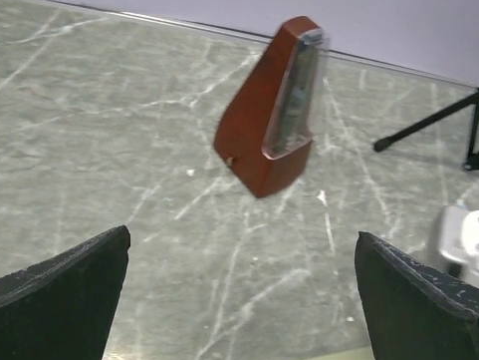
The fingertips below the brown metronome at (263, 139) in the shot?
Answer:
Yes
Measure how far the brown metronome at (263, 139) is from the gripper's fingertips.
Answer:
About 0.300 meters
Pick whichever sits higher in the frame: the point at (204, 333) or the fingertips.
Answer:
The fingertips
